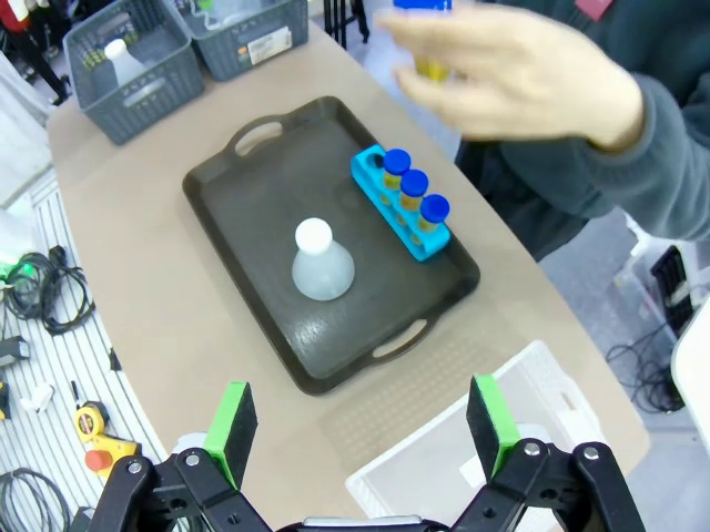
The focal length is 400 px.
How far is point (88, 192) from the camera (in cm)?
60.1
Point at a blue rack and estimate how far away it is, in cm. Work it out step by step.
Location: (423, 244)
Edges: (361, 152), (438, 251)
Span in pixels = sqrt((438 - 361)**2 + (251 - 152)**2) = 125 px
True span ~ 17.4 cm
Distance from the camera = focal length * true span / span in pixels = 400 * 17.4 / 125 = 55.7 cm
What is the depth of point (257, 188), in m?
0.59
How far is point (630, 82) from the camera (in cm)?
19.7
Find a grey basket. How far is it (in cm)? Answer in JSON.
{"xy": [124, 110], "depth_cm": 56.4}
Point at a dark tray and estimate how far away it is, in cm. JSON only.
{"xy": [250, 200], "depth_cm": 58.6}
